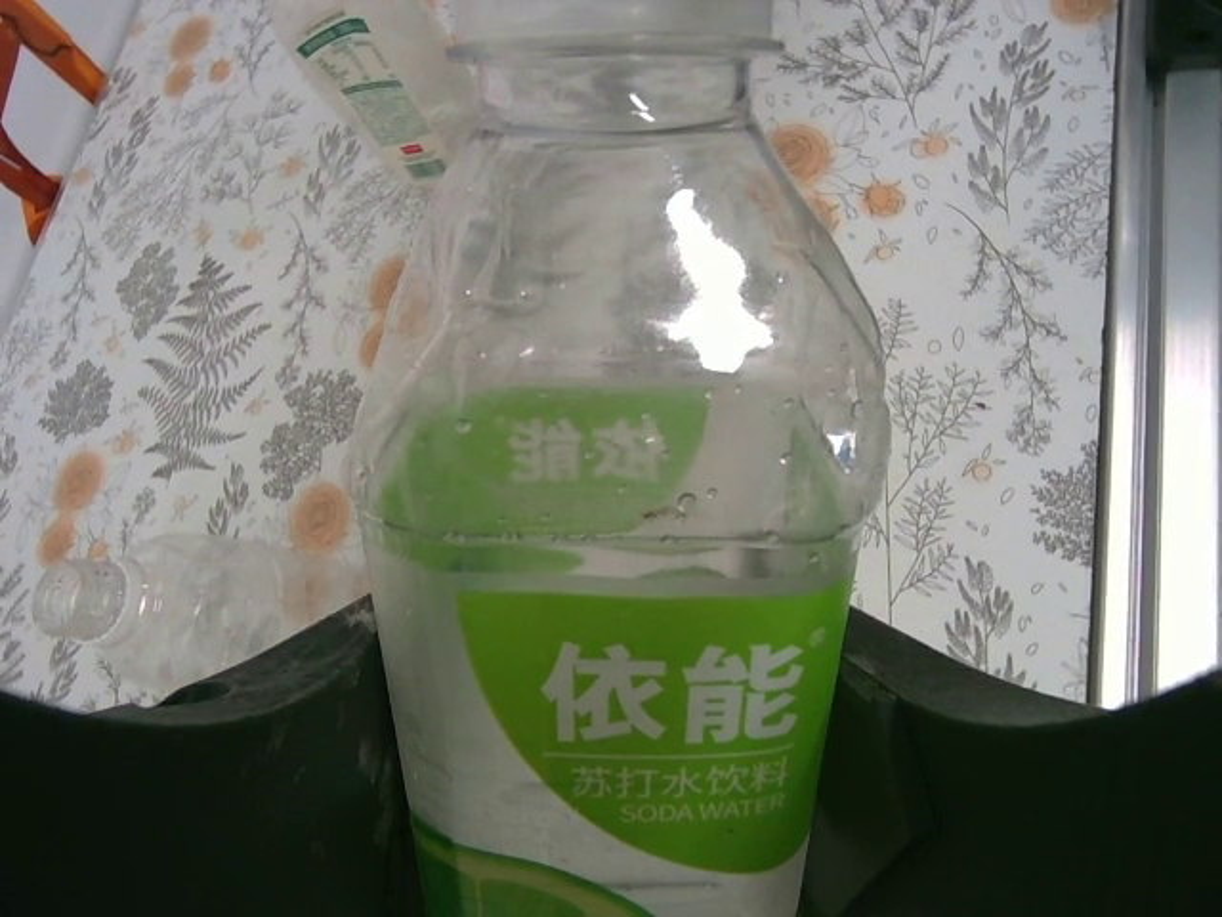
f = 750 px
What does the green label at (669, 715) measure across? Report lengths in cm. Somewhere near 3.5 cm.
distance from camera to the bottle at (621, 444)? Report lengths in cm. I'd estimate 6.8 cm.
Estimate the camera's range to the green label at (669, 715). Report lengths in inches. About 2.9 in from the camera.
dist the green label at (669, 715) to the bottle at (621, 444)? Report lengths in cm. Roughly 2.8 cm.
